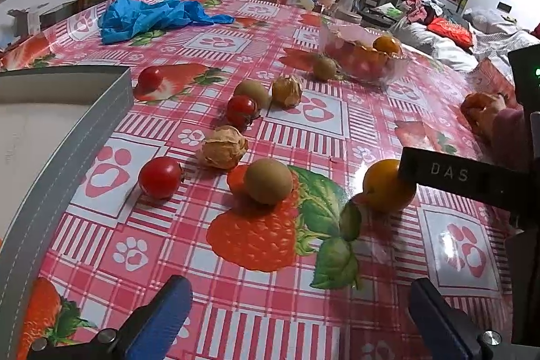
Query: Next: the blue cloth or the brown fruit at (268, 180), which is closer to the camera? Answer in a sentence.
Result: In the depth comparison of the blue cloth and the brown fruit at (268, 180), the closer one is the brown fruit.
Query: Set the gripper width for the brown fruit at (268, 180): how wide is it? No need to be exact. Answer in a sentence.
Result: Width-wise, the brown fruit at (268, 180) comes in at 1 in.
Query: I'm wondering how far the brown fruit at (268, 180) is from the blue cloth at (127, 17). No need to be exact. Answer in a sentence.
Result: The straight-line distance between the blue cloth at (127, 17) and the brown fruit at (268, 180) is 15 in.
